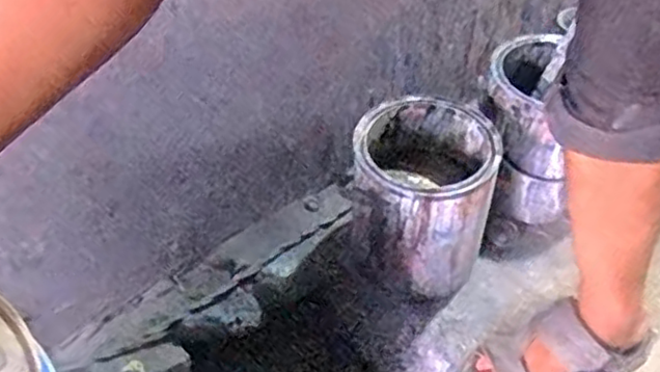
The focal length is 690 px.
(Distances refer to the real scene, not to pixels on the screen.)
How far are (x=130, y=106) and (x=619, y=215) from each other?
1.561ft

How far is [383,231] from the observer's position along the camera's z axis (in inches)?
31.86

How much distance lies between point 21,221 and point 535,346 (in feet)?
1.81

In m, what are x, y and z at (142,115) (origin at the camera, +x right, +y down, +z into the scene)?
(-0.187, -0.070, 0.690)

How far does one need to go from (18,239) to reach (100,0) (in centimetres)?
44.6

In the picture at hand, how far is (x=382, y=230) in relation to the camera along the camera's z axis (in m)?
0.81

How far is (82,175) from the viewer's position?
2.256 feet

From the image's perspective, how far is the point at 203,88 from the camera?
2.400 ft

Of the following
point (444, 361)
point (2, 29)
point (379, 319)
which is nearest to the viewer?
point (2, 29)

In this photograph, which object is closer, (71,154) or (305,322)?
(71,154)

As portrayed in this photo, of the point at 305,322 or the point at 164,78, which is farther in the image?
the point at 305,322

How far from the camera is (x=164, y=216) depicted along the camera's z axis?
2.722 ft

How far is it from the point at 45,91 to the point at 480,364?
0.59 m

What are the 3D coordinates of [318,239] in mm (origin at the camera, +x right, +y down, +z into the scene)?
(-17, 74, 954)

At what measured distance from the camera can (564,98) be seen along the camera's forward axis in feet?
1.97

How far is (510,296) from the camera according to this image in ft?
2.99

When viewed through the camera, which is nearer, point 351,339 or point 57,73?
point 57,73

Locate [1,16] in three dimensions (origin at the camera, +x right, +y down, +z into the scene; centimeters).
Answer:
(-15.1, -7.8, 31.7)

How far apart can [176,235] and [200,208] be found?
45 millimetres

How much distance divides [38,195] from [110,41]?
1.214ft

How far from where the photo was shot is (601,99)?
0.55 metres

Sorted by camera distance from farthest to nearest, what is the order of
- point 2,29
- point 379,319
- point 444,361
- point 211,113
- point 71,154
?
1. point 379,319
2. point 444,361
3. point 211,113
4. point 71,154
5. point 2,29

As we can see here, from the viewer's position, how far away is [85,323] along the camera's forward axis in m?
0.84
